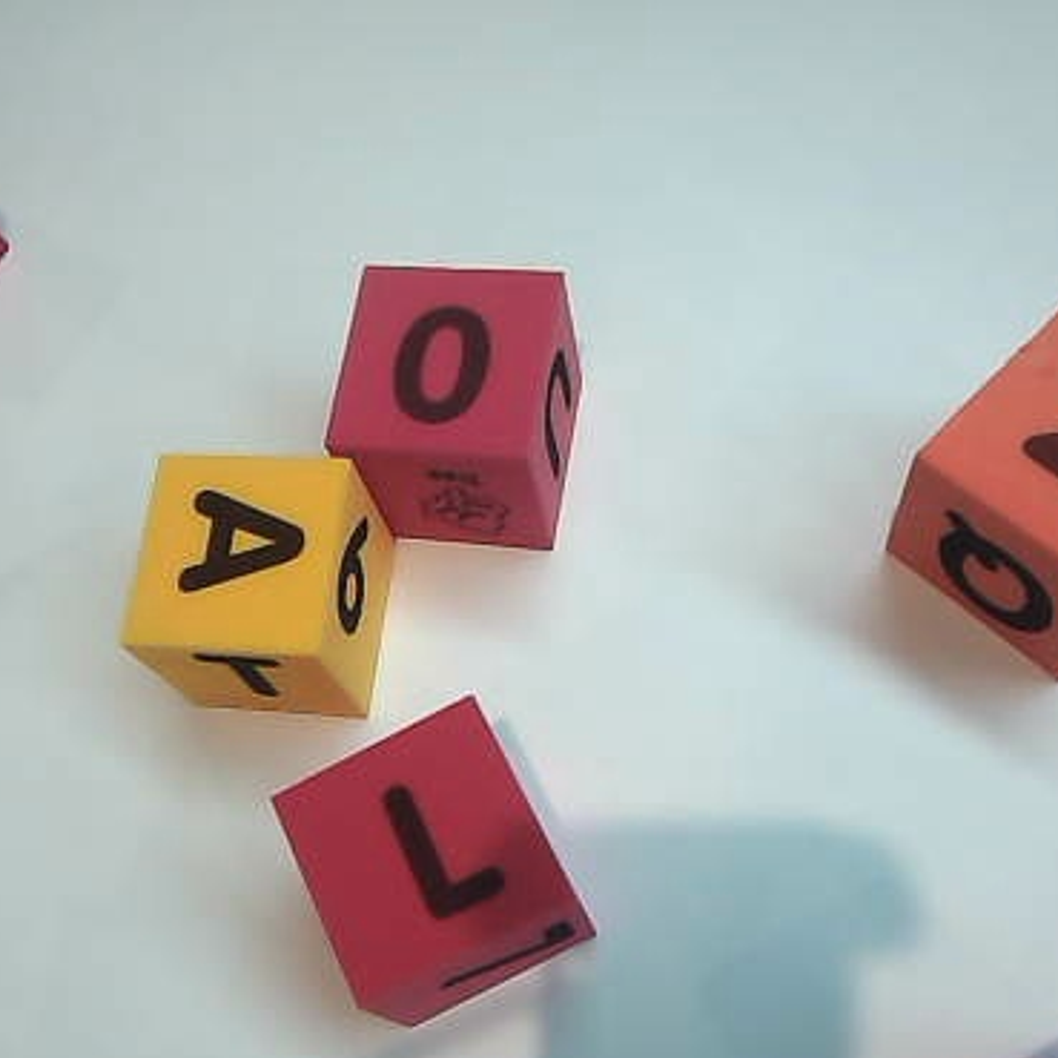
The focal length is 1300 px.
An instruction says 'move ___ from the yellow block at x=256, y=609 to reach the pinkish-red block at x=434, y=875' in the camera's view. Which word would make it wrong, left or right?
left
If this image were projected onto a thin screen and watched from in front of the screen, would the yellow block at x=256, y=609 appear to the right or left of the pinkish-red block at x=434, y=875?
left
